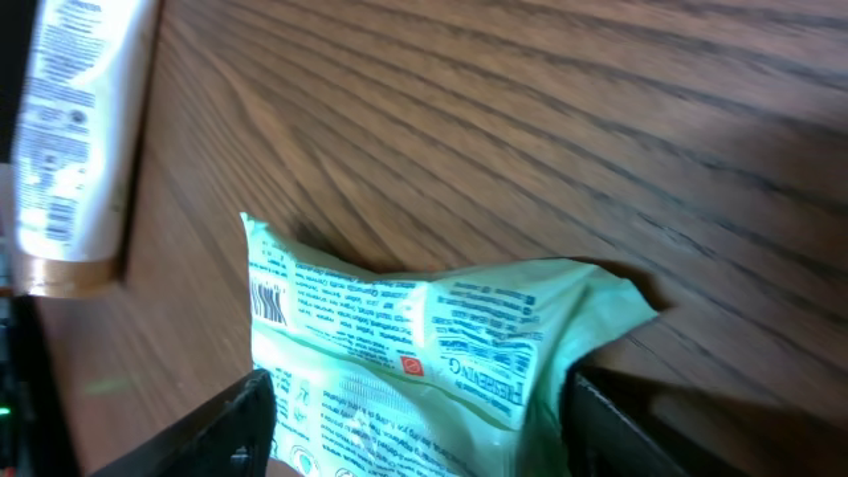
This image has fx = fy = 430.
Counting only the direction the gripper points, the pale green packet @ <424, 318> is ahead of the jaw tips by 9 millimeters.
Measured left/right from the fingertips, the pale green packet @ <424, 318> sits 1 millimeter to the right.
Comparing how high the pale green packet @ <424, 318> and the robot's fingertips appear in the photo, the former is higher.
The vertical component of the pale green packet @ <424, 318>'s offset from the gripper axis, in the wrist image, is 13 millimeters up.
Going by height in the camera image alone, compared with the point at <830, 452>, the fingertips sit higher.
